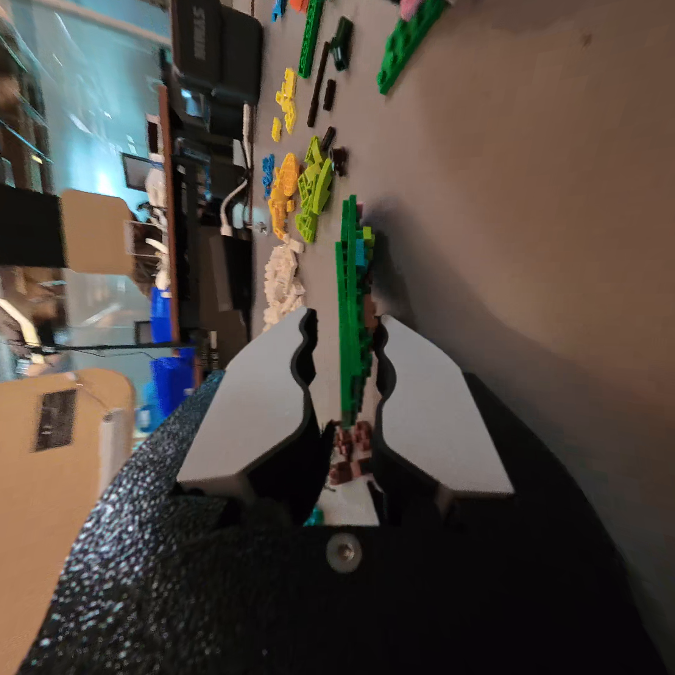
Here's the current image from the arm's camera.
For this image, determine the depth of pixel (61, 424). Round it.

36 centimeters.

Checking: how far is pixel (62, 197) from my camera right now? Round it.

125 centimeters.

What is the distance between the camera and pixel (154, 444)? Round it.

7 centimeters.

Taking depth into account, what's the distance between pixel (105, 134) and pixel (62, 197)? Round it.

256 centimeters.

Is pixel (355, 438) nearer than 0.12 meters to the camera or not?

No.

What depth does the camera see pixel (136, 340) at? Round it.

232 centimeters.

